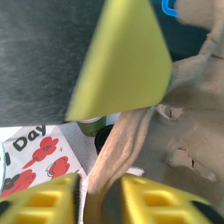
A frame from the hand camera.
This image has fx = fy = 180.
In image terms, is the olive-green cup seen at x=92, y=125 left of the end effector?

yes

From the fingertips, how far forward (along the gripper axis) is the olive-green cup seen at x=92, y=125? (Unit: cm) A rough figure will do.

28 cm ahead.

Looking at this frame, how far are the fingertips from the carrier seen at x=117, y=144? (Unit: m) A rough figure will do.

Close to 0.03 m.

